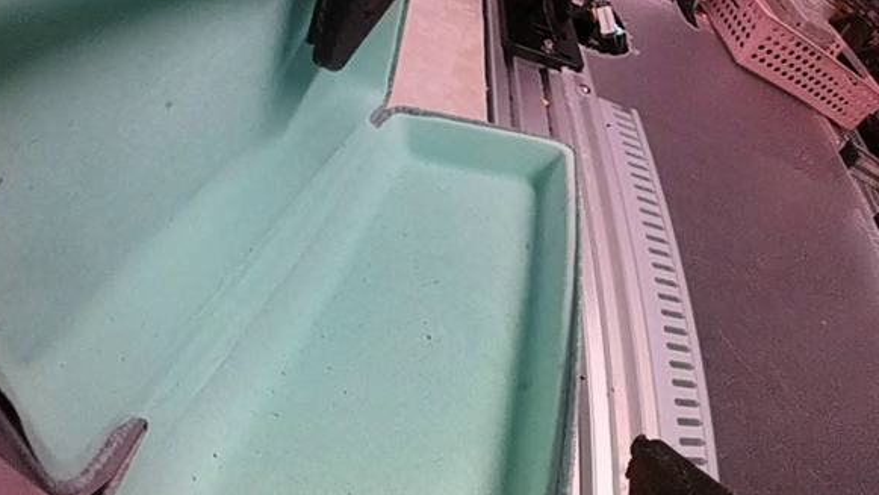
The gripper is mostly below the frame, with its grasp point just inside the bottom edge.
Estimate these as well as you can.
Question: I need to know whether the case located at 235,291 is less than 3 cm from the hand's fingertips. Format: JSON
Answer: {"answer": false}

